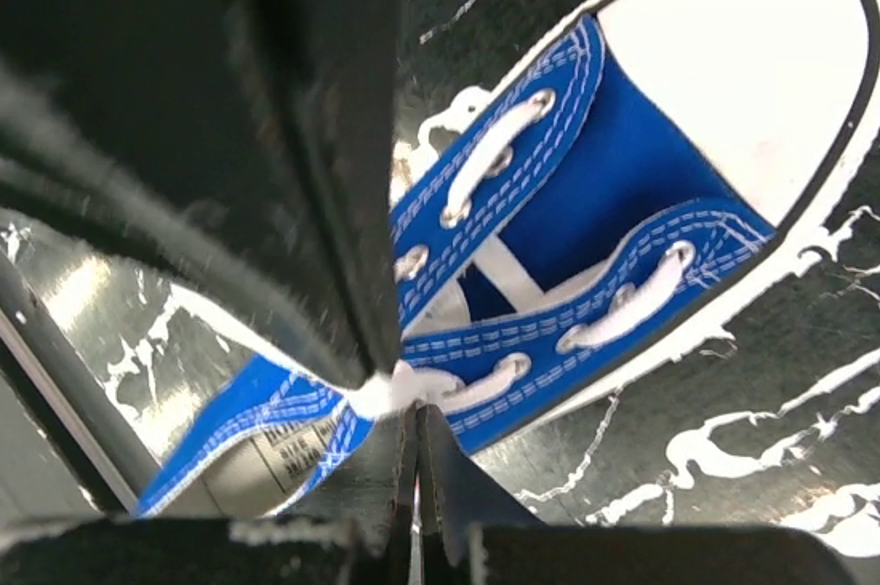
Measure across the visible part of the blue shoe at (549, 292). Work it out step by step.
Physical size: about 8.3 cm
Endpoints: (447, 153), (618, 386)
Apparent size = sqrt((618 - 447)^2 + (386 - 153)^2) = 289 px
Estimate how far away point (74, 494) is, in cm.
28.7
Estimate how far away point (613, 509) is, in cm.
20.8
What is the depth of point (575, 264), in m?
0.162
